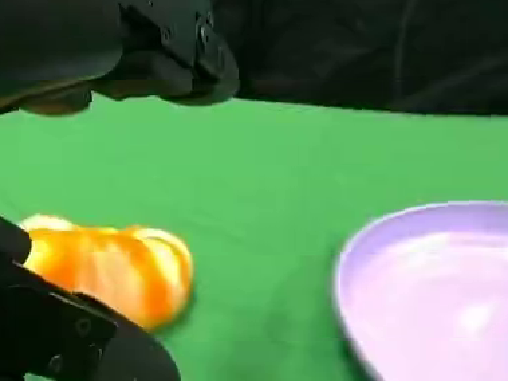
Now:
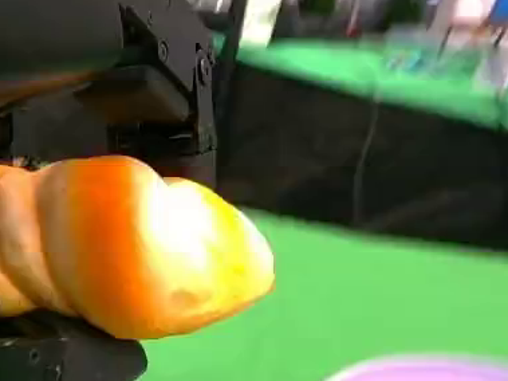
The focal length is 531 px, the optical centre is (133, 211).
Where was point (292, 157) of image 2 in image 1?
[331, 41]
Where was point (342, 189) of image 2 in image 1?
[382, 68]
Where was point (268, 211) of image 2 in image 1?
[310, 97]
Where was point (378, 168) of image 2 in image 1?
[418, 42]
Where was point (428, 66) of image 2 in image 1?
out of view
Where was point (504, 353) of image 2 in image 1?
out of view
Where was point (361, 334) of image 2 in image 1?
[395, 194]
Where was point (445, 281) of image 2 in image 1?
[473, 143]
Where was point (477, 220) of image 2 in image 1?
out of view
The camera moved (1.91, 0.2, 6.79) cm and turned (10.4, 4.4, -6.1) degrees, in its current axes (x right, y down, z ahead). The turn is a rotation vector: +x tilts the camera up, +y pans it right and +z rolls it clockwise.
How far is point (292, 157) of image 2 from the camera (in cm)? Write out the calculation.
In image 1: (331, 41)
Lens distortion: small
Without the rotation = (331, 41) rotated by (-10.4, -4.4, 6.1) degrees = (290, 164)
Shift in y = 164 - 157 = 7 px, too small to triangulate
Depth ≈ 83.6 cm
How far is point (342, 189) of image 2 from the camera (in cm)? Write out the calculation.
In image 1: (382, 68)
Lens distortion: small
Without the rotation = (382, 68) rotated by (-10.4, -4.4, 6.1) degrees = (336, 194)
Shift in x = 336 - 342 = -6 px, too small to triangulate
Depth ≈ 82.9 cm
